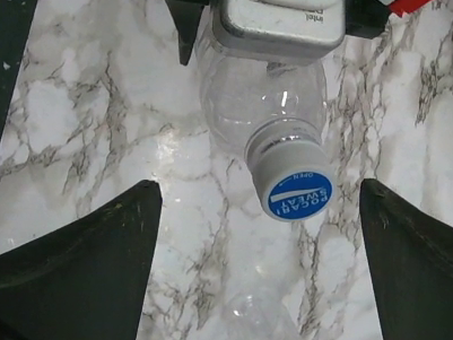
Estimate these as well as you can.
Q: Does the cap at (292, 174) fail to be nearer the lens than the marble at (104, 118)?
A: no
Q: If this picture were rotated 180 degrees, would the marble at (104, 118) end up to the left or right of the cap at (292, 174)?
A: right
Q: Seen by the camera, which item is not farther left, the marble at (104, 118) or the cap at (292, 174)?
A: the cap
